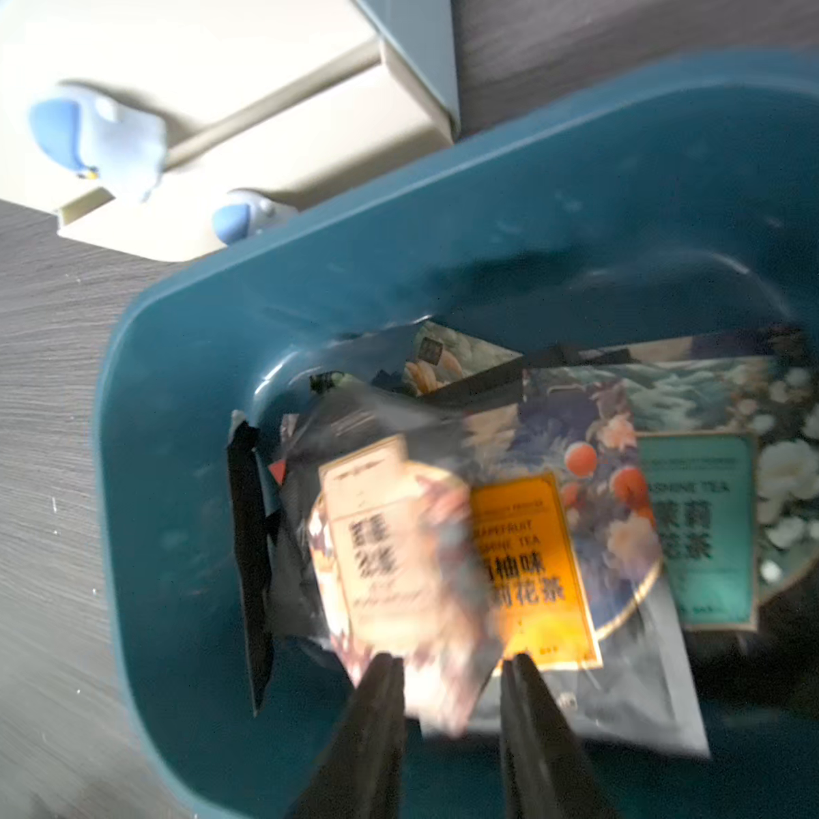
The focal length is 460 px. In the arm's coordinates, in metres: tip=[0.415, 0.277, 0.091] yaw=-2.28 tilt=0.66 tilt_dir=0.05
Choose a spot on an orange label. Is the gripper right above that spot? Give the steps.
Orange label: pixel (522, 538)
Going straight down, the gripper lands at: (518, 620)
Gap right in the picture ≈ 0.002 m
Gap up in the picture ≈ 0.020 m
Picture right, in the arm's axes = (cos(yaw), sin(yaw)) = (cos(-2.28), sin(-2.28)) = (-0.651, -0.759)
Picture up, in the arm's axes = (-sin(yaw), cos(yaw)) = (0.759, -0.651)
Move = gap right × picture right + gap up × picture up = 0.002 × (-0.651, -0.759) + 0.020 × (0.759, -0.651) = (0.014, -0.015) m
Target = tip + move = (0.415, 0.277) + (0.014, -0.015) = (0.429, 0.262) m
Length of the move = √(0.014² + (-0.015)²) = 0.021 m
Lined up (within 0.02 m)? 0.021 ≥ 0.02, so no
